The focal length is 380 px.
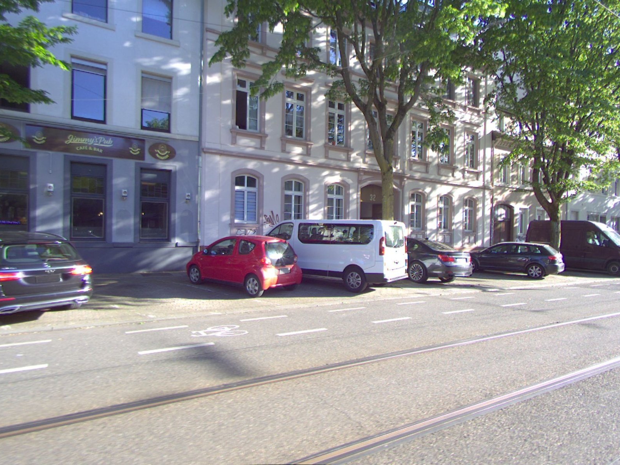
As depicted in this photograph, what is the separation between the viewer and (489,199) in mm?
23977

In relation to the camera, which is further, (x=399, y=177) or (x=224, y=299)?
(x=399, y=177)

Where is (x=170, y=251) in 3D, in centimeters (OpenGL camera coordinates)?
(-506, -65, -1355)

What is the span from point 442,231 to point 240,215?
1214cm

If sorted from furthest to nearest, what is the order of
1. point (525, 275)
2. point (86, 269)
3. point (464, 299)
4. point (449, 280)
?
1. point (525, 275)
2. point (449, 280)
3. point (464, 299)
4. point (86, 269)

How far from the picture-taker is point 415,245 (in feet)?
43.1

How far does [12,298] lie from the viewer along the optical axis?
5761 millimetres

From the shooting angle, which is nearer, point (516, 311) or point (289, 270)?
point (516, 311)

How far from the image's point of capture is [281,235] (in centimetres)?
1202

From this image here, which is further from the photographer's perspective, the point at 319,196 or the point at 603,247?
the point at 603,247

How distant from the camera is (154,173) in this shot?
13.4 m

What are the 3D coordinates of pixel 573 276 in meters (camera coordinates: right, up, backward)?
(10.58, -1.72, -15.90)

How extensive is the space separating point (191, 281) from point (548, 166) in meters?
15.4

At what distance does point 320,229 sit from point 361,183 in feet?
23.0

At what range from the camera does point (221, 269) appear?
1006 centimetres

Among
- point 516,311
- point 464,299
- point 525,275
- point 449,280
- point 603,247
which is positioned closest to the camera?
point 516,311

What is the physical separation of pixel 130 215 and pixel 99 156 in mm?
2072

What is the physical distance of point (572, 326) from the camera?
6.64m

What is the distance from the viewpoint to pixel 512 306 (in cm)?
842

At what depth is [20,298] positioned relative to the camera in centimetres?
591

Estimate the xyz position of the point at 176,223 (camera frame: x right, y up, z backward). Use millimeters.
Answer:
(-4892, 328, -13688)

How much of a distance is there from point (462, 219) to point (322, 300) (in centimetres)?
1739

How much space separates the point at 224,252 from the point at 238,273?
764mm
